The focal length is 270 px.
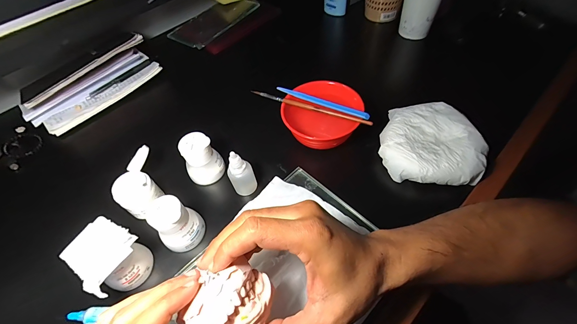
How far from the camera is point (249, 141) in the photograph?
0.589m

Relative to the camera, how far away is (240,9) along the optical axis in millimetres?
634

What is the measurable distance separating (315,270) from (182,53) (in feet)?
1.753

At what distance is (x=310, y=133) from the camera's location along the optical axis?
1.323 feet

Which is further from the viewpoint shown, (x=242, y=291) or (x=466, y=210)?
(x=466, y=210)

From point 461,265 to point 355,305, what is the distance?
0.109m

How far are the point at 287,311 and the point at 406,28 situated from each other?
20.93 inches

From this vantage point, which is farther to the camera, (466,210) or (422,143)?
(422,143)

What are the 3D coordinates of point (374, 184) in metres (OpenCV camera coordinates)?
(0.126, 0.033, 0.401)

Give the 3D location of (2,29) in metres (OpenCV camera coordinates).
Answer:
(-0.319, -0.148, 0.307)

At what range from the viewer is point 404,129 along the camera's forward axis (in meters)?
0.361

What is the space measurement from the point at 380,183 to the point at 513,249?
17.0 cm

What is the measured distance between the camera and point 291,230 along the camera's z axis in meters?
0.193

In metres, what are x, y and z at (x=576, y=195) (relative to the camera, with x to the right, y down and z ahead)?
(0.827, 0.095, 0.790)

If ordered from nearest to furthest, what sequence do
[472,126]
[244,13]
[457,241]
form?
[457,241] → [472,126] → [244,13]

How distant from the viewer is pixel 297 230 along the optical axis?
193 mm

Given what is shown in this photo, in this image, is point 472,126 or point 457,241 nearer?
point 457,241

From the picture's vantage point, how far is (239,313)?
0.628 feet

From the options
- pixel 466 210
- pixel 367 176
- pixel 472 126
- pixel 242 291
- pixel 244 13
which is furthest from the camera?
pixel 244 13

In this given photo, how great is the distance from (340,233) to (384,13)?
0.526 metres

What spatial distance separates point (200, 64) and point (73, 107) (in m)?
0.236

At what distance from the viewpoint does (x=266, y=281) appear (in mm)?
222

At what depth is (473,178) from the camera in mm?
335
